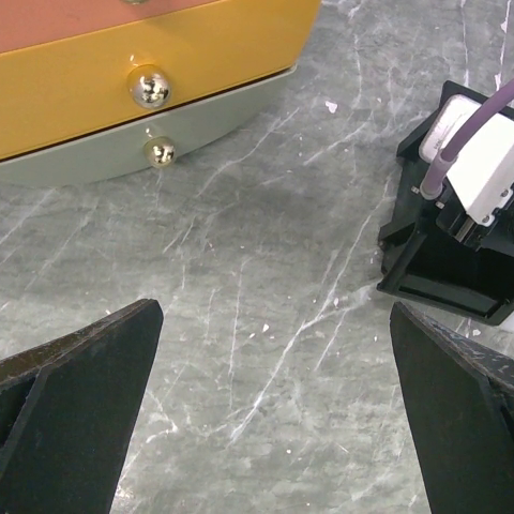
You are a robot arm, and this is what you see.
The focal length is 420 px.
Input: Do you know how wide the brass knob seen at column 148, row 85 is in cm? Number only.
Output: 2.0
